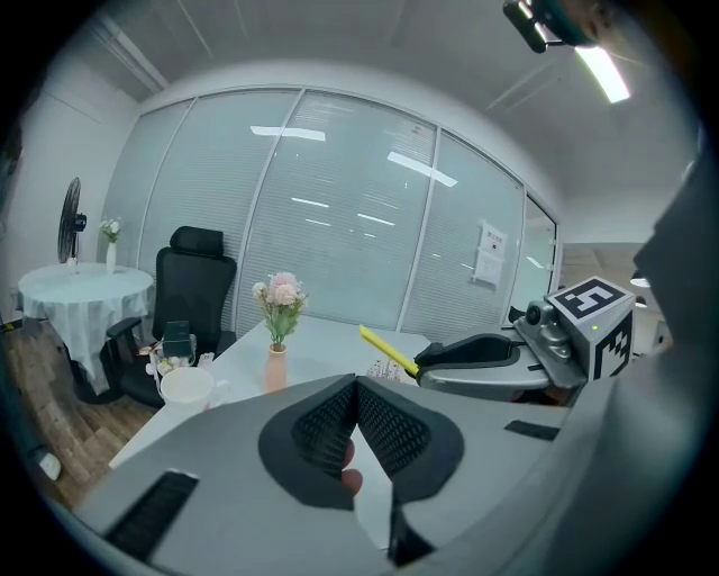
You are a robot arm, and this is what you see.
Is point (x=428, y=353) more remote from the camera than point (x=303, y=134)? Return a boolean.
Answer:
false
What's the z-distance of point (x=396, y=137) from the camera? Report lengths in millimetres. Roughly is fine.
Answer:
around 977 millimetres
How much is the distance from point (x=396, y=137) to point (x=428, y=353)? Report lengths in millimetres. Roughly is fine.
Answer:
around 1421 millimetres
